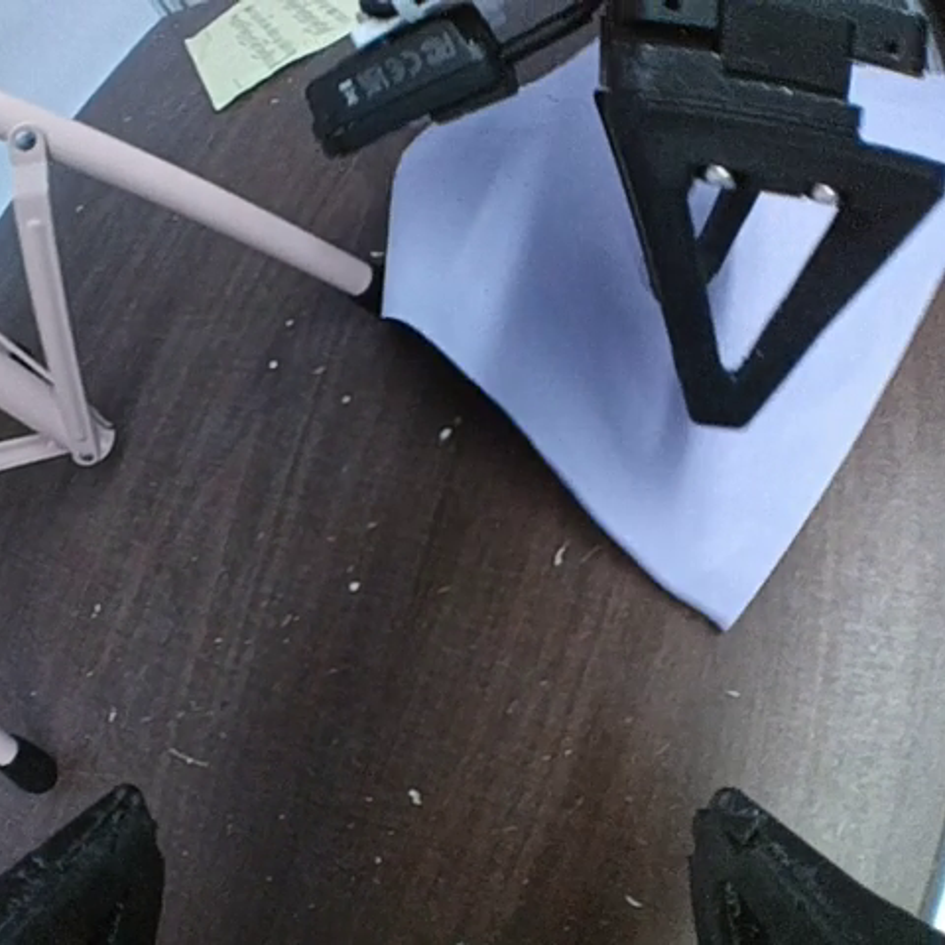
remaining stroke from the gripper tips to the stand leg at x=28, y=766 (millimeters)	91
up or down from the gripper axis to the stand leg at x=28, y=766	down
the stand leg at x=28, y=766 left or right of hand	left
